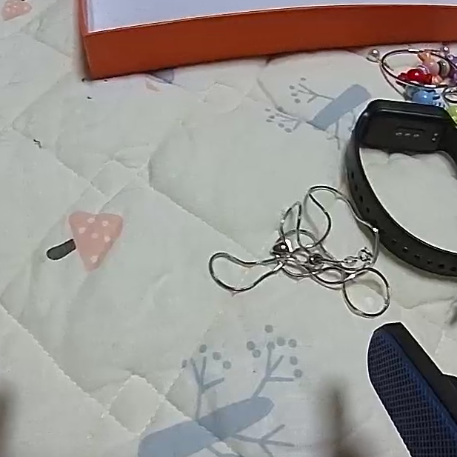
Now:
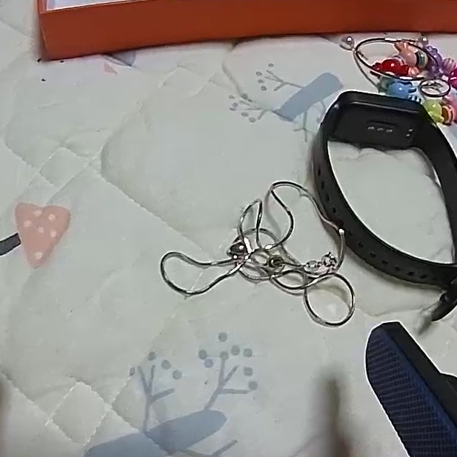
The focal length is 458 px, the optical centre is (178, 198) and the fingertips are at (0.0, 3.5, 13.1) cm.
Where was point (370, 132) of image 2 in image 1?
[398, 137]
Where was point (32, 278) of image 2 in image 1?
[88, 280]
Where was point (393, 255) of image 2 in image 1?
[425, 250]
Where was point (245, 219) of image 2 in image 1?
[286, 221]
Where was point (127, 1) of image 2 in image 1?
[164, 22]
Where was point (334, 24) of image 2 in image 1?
[360, 37]
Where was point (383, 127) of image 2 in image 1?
[410, 132]
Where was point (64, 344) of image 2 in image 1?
[119, 340]
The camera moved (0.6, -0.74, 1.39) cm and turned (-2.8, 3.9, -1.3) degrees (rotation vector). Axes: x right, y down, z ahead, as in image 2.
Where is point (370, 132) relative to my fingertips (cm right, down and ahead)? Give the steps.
Match in image 1: (398, 137)
Lens distortion: significant, but it mostly cancels in the depth
Without the rotation = (398, 137) rotated by (2.8, -3.9, 1.3) degrees = (364, 121)
Parallax in y = 121 - 132 = -11 px
Pixels from centre = 121 - 198 = -77 px
Depth = (focal length * move down - pixels from centre * move ahead) / parallax = (458 * (-0.74) - (-77) * 1.39) / (-11) = (-338.92 - (-107.03)) / (-11) = -231.89 / (-11) = 21.1 cm
Right of the camera: about 9.5 cm
Down from the camera: about -3.3 cm
From the fingertips = (right, down, depth) - fingertips = (9.5, -3.3, 21.1) - (0.0, 3.5, 13.1) = (9.5, -6.8, 8.0) cm
Between the fingers? no
